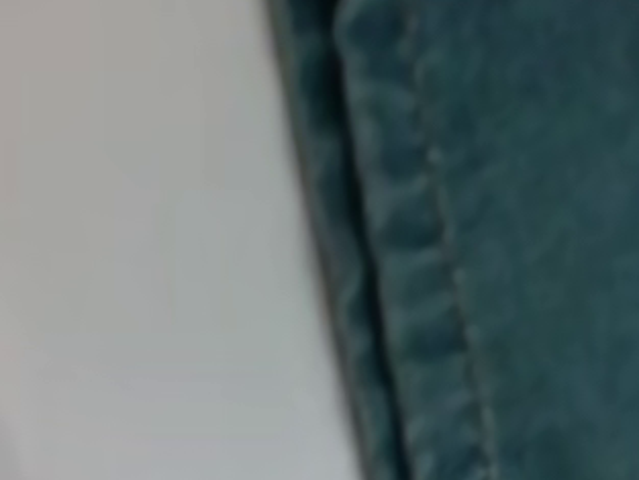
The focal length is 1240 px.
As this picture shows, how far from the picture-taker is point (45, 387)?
161 mm

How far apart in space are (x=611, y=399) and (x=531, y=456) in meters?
0.026

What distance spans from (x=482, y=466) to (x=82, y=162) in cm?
8.5

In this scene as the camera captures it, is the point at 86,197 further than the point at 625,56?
No

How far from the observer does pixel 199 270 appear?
177 millimetres

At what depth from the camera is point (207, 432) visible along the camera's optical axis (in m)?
0.176

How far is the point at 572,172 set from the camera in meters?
0.229

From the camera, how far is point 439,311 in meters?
0.203

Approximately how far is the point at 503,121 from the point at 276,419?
7.0 centimetres

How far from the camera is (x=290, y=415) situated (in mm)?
186

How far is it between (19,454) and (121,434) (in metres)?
0.014

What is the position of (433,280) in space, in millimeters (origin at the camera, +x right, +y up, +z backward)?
(19, -7, -202)

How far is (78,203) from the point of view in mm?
167

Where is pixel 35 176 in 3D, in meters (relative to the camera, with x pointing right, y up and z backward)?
(-0.036, 0.008, -0.163)

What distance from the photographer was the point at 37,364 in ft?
0.528

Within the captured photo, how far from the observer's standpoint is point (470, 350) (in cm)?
20.7

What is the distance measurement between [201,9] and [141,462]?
0.213 ft

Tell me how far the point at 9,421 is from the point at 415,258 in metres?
0.072

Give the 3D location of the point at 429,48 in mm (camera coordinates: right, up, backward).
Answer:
(18, 32, -206)

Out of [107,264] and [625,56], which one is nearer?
[107,264]
